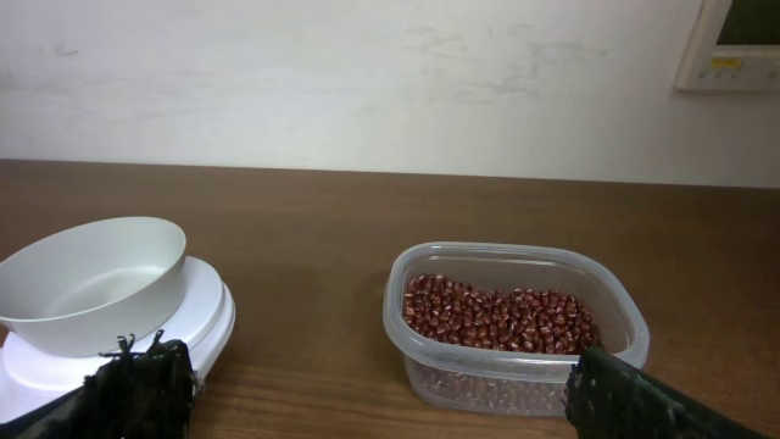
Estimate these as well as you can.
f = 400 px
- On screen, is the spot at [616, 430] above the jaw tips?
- no
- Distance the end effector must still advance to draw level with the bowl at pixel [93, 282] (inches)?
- 7.6 in
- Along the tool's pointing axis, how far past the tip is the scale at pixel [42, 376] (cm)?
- 11.1 cm
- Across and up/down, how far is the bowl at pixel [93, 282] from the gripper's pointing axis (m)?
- left 0.239 m and down 0.108 m
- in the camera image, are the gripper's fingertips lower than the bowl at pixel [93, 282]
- yes
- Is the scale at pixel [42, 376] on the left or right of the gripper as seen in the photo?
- left
